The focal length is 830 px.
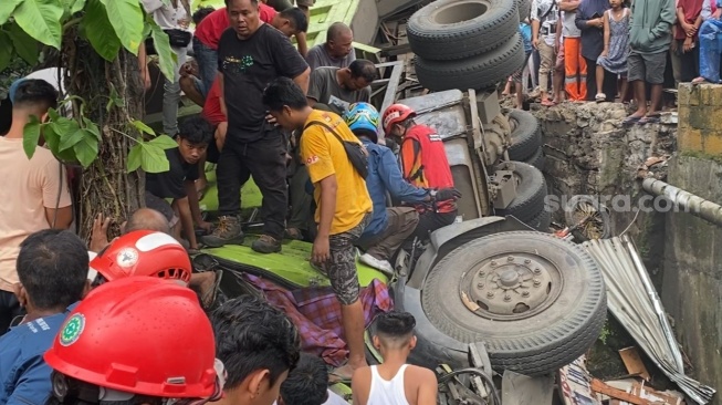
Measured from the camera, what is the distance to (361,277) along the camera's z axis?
5059 millimetres

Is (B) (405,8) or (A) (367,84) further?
(B) (405,8)

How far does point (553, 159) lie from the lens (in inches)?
440

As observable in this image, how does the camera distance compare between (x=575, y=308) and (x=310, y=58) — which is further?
(x=310, y=58)

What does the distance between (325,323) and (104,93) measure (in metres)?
1.92

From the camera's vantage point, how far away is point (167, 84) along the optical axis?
18.9 feet

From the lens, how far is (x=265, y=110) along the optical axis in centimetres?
510

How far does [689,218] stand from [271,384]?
24.3 feet

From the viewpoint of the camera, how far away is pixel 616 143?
9867mm

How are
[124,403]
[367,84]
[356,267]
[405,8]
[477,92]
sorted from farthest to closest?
1. [405,8]
2. [477,92]
3. [367,84]
4. [356,267]
5. [124,403]

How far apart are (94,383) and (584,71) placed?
31.8 ft

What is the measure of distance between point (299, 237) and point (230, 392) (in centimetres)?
355

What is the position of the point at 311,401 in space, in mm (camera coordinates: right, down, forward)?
(-188, 749, 3121)

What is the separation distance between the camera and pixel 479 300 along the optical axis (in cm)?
545

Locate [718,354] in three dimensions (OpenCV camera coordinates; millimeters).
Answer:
(3499, 1490, 8102)

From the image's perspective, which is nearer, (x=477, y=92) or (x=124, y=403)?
(x=124, y=403)

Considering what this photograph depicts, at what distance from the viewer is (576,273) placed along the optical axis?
5.48m

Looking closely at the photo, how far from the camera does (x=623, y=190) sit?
9.96m

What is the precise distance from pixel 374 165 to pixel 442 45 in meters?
2.96

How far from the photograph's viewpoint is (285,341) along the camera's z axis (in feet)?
7.23

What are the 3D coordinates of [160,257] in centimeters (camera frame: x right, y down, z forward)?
(-73, 20, 301)

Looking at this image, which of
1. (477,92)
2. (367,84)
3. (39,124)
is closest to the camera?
(39,124)

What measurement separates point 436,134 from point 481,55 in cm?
181
